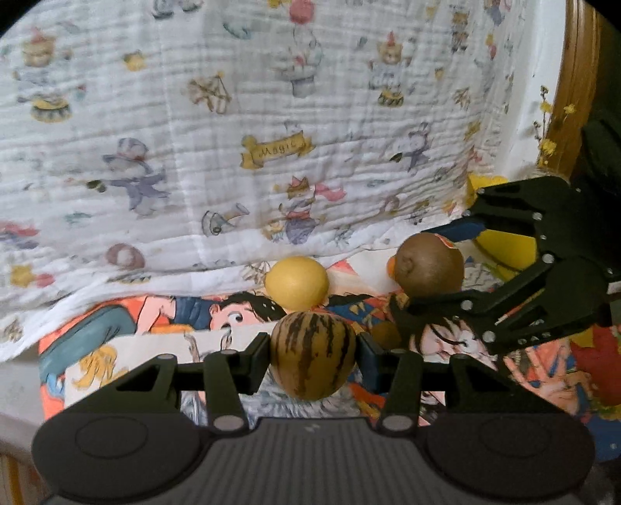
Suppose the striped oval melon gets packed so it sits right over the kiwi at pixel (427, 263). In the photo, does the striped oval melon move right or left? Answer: Right.
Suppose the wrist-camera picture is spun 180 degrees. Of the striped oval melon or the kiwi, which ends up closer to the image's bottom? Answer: The kiwi.
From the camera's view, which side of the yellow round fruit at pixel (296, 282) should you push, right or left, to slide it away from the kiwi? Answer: Right.
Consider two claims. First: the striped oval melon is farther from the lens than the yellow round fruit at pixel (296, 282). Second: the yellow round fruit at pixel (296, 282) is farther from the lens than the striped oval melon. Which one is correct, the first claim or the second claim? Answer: The second claim.
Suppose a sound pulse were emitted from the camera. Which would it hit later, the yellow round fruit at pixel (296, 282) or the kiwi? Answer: The yellow round fruit.
